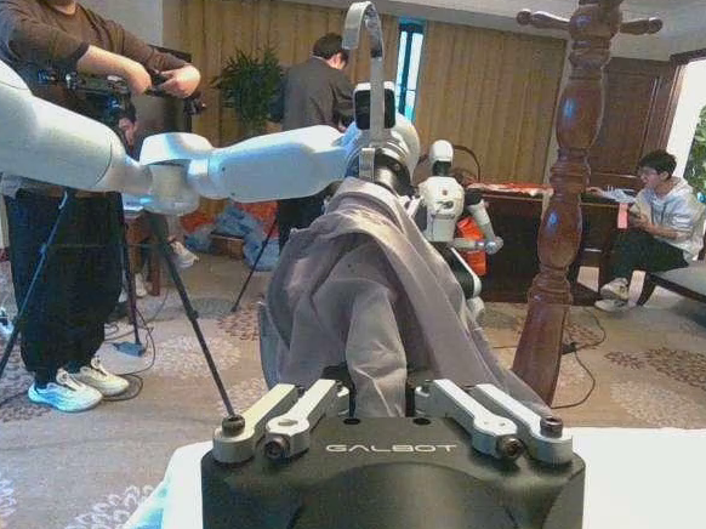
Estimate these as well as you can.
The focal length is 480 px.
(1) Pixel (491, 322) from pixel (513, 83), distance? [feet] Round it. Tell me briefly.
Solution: roughly 10ft
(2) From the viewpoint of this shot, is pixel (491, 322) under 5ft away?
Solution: no
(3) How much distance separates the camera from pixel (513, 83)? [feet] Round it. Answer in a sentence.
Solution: The camera is 17ft from pixel (513, 83).
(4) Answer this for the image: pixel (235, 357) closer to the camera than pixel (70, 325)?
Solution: no
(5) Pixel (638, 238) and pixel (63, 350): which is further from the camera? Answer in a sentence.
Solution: Pixel (638, 238) is more distant.
